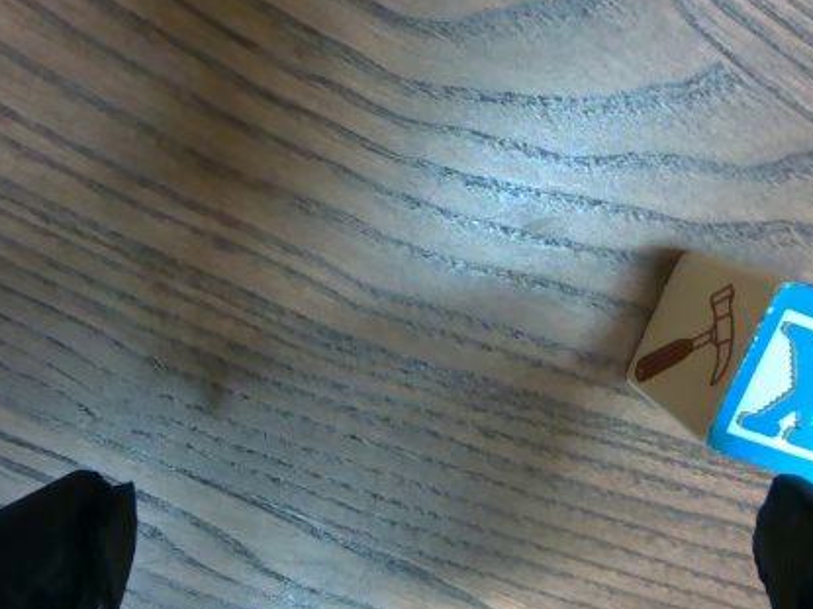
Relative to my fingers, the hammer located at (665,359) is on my right.
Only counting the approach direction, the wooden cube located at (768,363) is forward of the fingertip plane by 18 millimeters.
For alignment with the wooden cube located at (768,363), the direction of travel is right.
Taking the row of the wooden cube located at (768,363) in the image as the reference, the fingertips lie below it.
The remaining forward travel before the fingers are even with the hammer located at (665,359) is 34 millimeters.
